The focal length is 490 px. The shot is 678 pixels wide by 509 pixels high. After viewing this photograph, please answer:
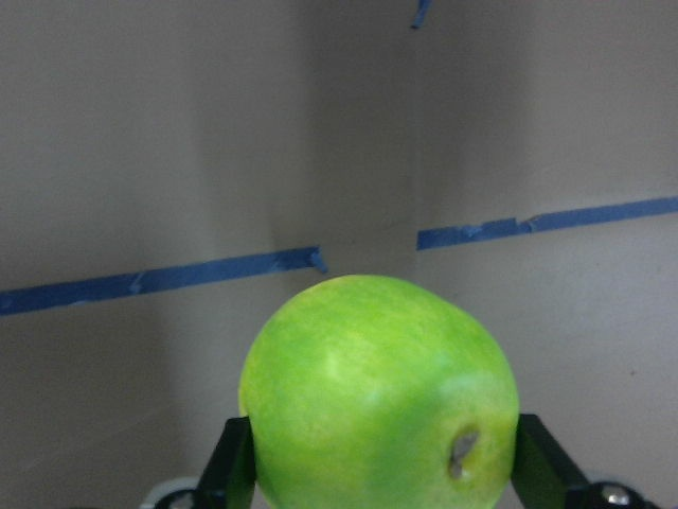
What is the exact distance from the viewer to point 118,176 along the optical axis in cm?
19.9

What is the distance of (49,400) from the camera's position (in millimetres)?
210

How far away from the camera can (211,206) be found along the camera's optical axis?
21.3cm

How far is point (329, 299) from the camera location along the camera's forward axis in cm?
15.1

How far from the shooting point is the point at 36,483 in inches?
8.50

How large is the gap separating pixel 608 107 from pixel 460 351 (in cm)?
19.8

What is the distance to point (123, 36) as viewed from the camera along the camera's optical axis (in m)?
0.189

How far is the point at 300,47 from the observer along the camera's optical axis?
21.0 centimetres

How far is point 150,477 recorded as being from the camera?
232 mm

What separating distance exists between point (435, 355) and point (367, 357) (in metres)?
0.020

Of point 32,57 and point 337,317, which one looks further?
point 32,57

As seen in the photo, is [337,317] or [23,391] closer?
[337,317]

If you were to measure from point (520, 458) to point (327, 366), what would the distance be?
6.1cm

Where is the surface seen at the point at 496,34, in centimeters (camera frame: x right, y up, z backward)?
(7.4, 10.7, -23.6)

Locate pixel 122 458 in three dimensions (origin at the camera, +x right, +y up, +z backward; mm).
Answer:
(-101, -93, -226)

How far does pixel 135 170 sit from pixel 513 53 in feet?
0.607

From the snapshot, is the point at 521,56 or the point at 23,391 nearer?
the point at 23,391

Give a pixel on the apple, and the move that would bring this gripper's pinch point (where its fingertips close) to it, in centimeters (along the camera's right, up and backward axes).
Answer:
(375, 393), offset (-0.3, 2.1, 2.9)
